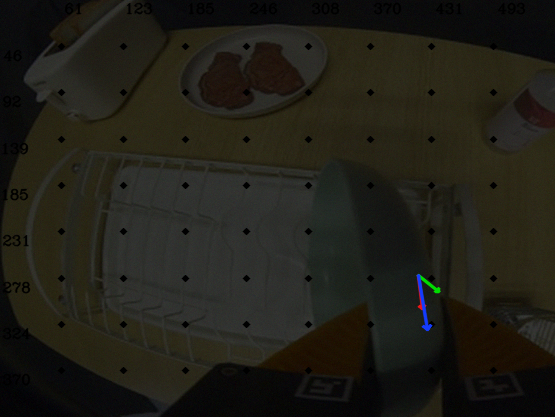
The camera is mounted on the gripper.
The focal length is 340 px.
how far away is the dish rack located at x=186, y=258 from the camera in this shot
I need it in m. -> 0.374
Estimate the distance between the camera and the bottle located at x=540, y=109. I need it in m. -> 0.221
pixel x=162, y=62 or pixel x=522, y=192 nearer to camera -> pixel x=522, y=192
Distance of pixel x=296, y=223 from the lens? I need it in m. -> 0.355
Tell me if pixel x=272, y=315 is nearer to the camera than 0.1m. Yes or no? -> no
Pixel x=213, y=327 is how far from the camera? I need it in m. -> 0.352
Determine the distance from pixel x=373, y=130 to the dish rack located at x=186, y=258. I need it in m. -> 0.275
